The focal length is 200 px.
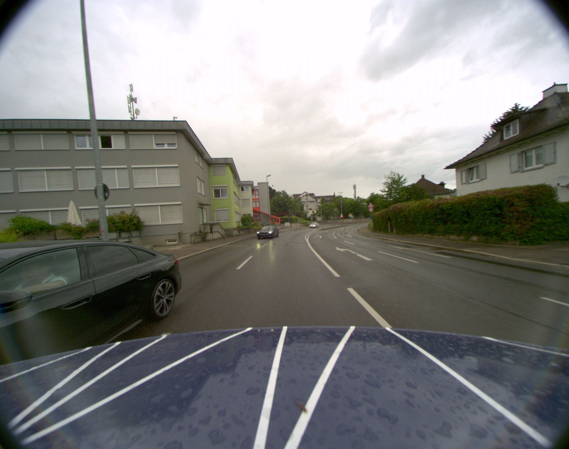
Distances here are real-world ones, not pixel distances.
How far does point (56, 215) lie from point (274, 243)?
57.6ft

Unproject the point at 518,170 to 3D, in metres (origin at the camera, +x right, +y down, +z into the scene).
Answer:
(16.19, -3.90, 13.88)

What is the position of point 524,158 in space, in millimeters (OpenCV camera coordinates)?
(16352, -4683, 13670)

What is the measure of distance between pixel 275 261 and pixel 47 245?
46.9 feet

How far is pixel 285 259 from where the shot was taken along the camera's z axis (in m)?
9.35

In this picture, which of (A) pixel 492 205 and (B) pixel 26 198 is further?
(B) pixel 26 198

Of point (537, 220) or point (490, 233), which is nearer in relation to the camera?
point (537, 220)

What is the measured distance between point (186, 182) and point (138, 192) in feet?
12.6

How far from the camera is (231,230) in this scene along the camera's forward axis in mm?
27045

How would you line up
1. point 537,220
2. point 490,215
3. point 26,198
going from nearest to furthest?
point 537,220
point 490,215
point 26,198

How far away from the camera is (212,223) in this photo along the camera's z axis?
25.2 m

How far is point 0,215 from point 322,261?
24650 millimetres

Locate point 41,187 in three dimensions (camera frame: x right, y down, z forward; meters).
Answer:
(-19.23, -3.12, 15.72)

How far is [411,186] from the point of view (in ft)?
94.0

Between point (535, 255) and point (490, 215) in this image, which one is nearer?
point (535, 255)

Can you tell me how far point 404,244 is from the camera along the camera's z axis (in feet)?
44.8

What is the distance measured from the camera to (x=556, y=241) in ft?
28.3

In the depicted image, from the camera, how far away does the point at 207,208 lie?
24.4 metres

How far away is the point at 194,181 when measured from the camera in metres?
19.8

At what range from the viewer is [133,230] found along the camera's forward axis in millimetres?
15369

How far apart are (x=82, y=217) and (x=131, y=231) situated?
16.8ft

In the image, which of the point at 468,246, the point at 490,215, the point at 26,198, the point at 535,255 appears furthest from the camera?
the point at 26,198

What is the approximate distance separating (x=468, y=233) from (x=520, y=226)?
2.44 m
